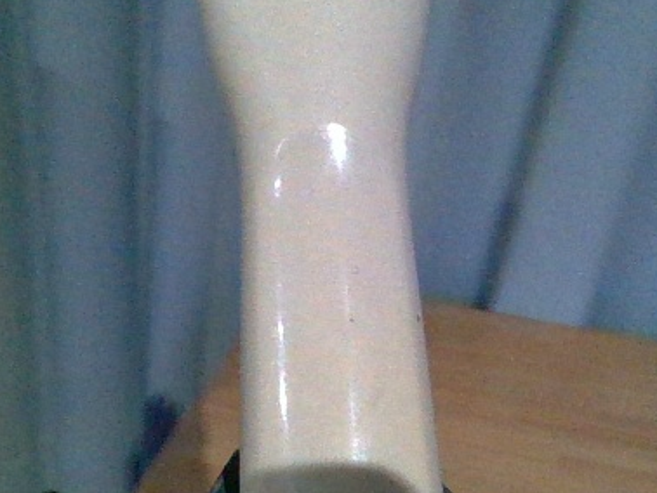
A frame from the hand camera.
depth reading for the cream brush handle seen at <325, 243>: 8 centimeters
direct distance the cream brush handle seen at <325, 243>–point <645, 16>: 62 centimeters
Distance (point <652, 212>, point <348, 443>): 68 centimeters
Distance (point <426, 443>, point <317, 82>): 5 centimeters
sensor-to-point <645, 16> distance: 62 centimeters
3D dist point <390, 485> to point <518, 26>: 63 centimeters
more remote of point <390, 485> and point <317, 82>: point <317, 82>
point <426, 443> z-depth: 8 centimeters
